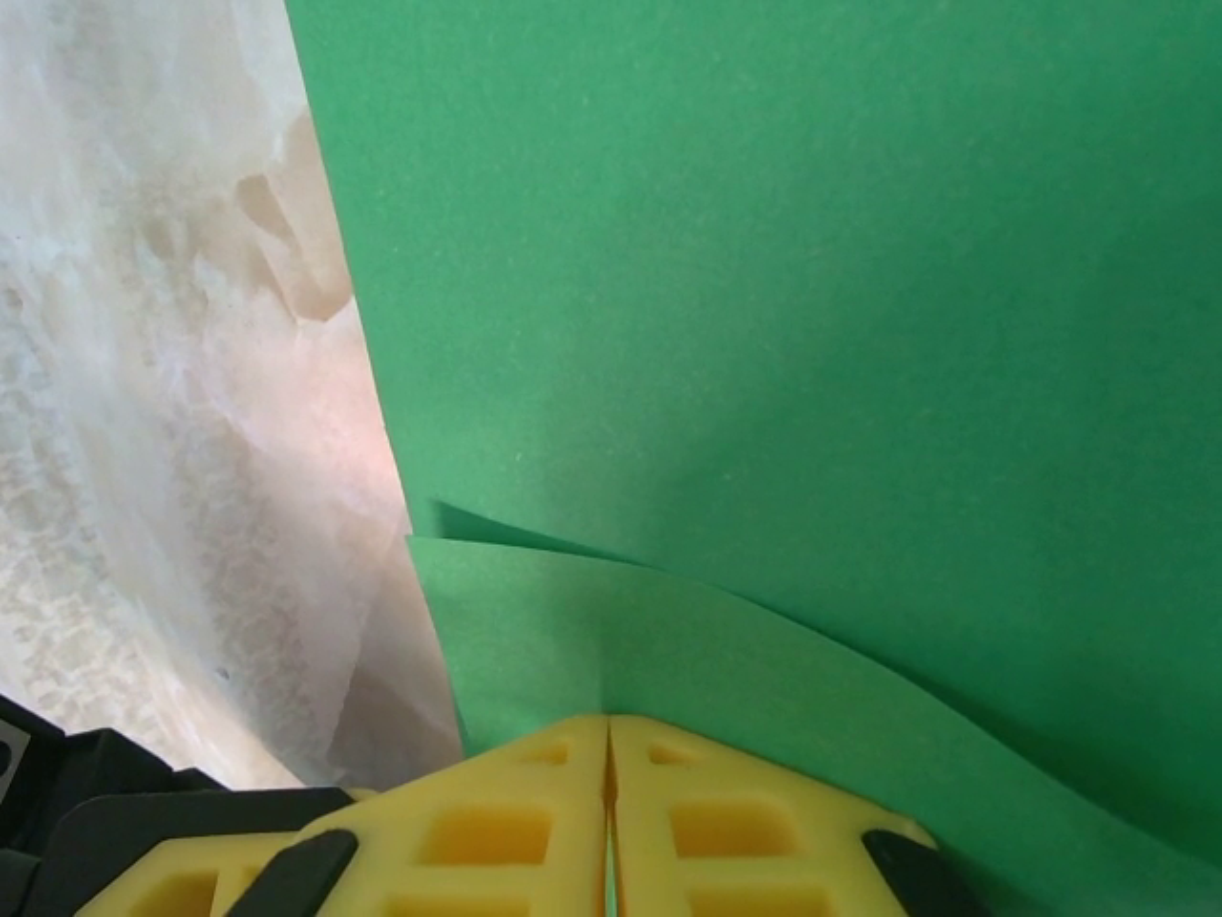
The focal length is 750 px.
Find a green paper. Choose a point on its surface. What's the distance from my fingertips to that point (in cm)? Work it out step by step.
Where the fingertips would meet: pixel (616, 750), depth ≈ 9.3 cm
Green paper: pixel (548, 635), depth ≈ 9.1 cm
Ahead = object depth − fingertip depth = 9.1 − 9.3 = -0.2 cm
Right of the fingertips ≈ -0.8 cm
Down from the fingertips ≈ -1.5 cm
Distance = √(ahead² + right² + down²) = √((-0.2)² + (-0.8)² + (-1.5)²) = 1.7 cm
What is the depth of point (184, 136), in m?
0.112
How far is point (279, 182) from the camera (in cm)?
10.0
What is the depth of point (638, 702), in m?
0.085
